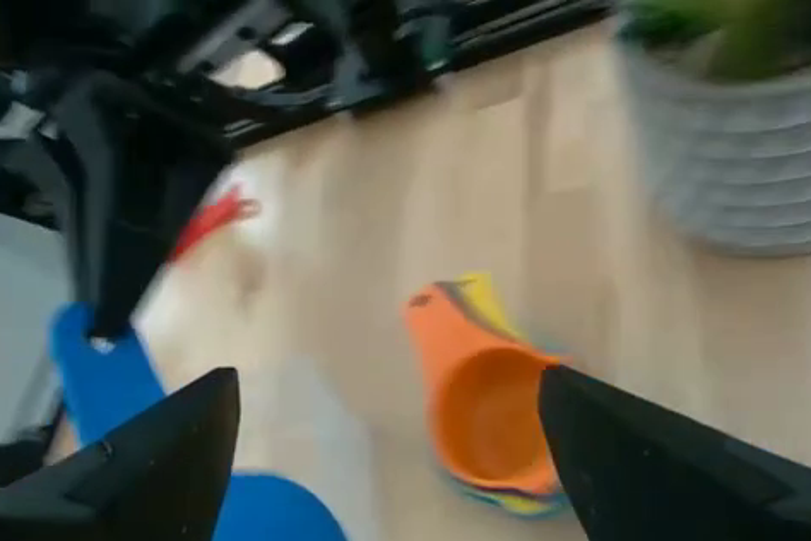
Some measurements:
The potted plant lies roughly twenty-two centimetres from the fingertips.
